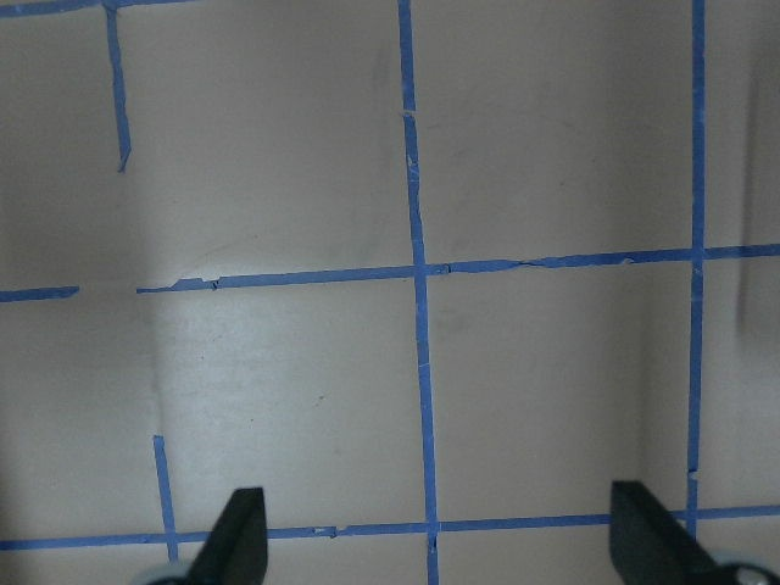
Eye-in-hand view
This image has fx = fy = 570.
Operator: The table paper at (282,389), left of the hand or right of it? Tell me briefly.
Robot: Left, as far as I can tell.
